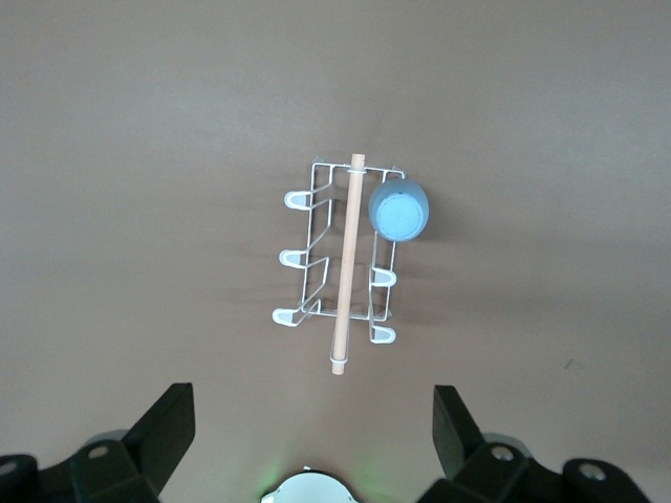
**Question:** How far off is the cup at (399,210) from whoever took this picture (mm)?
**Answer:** 442

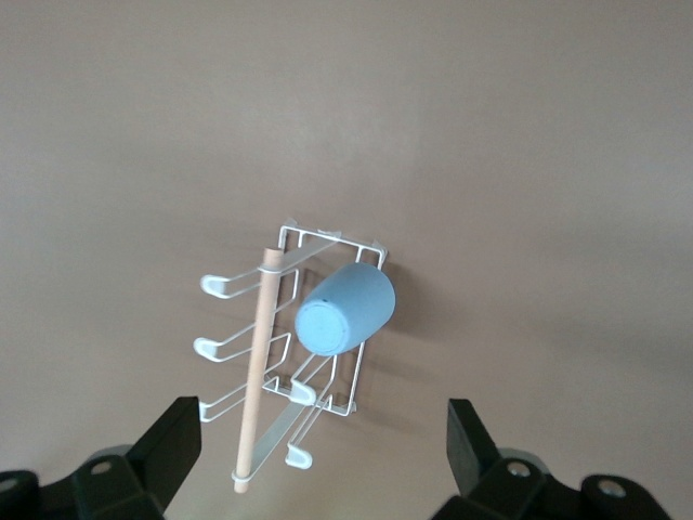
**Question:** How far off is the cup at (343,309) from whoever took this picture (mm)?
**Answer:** 364

